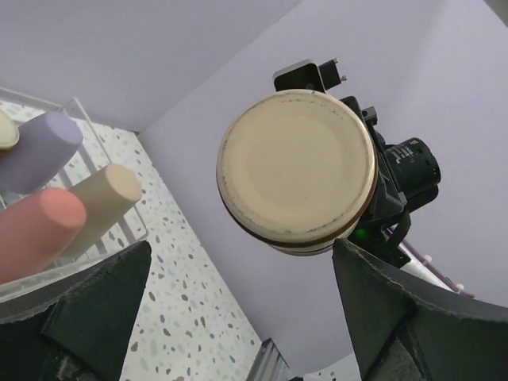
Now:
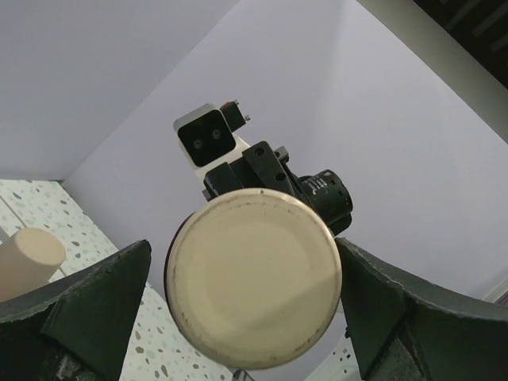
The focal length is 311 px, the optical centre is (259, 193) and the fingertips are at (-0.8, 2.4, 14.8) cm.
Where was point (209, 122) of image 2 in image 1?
[304, 75]
